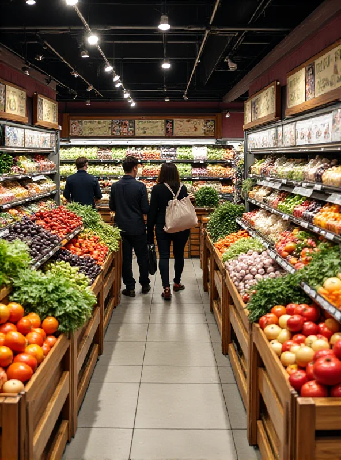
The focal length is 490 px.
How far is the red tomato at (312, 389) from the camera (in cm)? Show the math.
Endpoints: (300, 390), (327, 391)
True size ≈ 13.8 cm
Apparent size = √((327 - 300)² + (391 - 390)²) = 27 px
Distance = focal length × true size / apparent size = 490 × 13.8 / 27 = 250.4 cm
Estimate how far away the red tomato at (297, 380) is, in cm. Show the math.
Endpoints: (304, 370), (292, 386)
True size ≈ 10.5 cm
Apparent size = √((304 - 292)² + (386 - 370)²) = 20 px
Distance = focal length × true size / apparent size = 490 × 10.5 / 20 = 257.2 cm
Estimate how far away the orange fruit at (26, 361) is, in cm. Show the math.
Endpoints: (14, 357), (37, 367)
True size ≈ 14.1 cm
Apparent size = √((37 - 14)² + (367 - 357)²) = 25 px
Distance = focal length × true size / apparent size = 490 × 14.1 / 25 = 276.4 cm
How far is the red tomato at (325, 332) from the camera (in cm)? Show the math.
Endpoints: (317, 325), (332, 335)
True size ≈ 10.7 cm
Apparent size = √((332 - 317)² + (335 - 325)²) = 18 px
Distance = focal length × true size / apparent size = 490 × 10.7 / 18 = 291.3 cm
